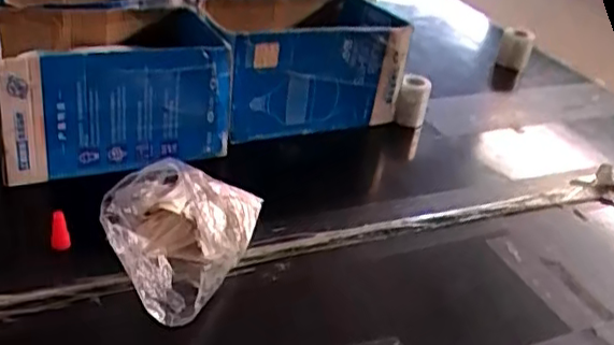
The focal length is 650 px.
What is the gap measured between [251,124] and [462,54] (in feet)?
2.321

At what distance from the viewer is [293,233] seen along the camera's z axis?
29.37 inches

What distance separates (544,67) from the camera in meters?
1.341

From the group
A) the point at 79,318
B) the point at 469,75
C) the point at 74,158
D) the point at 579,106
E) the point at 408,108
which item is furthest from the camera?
the point at 469,75

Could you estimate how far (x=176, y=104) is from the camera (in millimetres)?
791

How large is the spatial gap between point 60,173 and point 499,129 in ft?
2.224

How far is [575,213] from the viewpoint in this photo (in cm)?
85.6

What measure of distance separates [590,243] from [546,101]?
17.05 inches

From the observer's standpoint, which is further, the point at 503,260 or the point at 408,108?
the point at 408,108

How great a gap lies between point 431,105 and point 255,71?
0.317m

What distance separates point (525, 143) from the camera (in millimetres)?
1030

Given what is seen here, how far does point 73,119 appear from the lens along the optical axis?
76.5 centimetres

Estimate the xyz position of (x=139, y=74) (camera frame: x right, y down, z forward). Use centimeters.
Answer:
(-20.0, -11.7, 77.7)

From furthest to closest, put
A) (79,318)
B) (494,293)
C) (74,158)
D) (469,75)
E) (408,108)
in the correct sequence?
(469,75) > (408,108) > (74,158) > (494,293) > (79,318)

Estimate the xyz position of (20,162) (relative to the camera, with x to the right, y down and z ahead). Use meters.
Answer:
(-0.333, -0.011, 0.755)

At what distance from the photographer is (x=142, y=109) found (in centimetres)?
79.8

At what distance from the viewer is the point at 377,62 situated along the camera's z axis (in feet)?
3.154

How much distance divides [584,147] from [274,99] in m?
0.496

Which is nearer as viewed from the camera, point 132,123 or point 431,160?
point 132,123

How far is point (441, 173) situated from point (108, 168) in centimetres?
54.5

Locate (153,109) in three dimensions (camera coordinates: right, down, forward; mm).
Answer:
(-185, -76, 782)

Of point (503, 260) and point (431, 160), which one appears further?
point (431, 160)

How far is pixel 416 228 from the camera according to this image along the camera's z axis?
2.586 ft
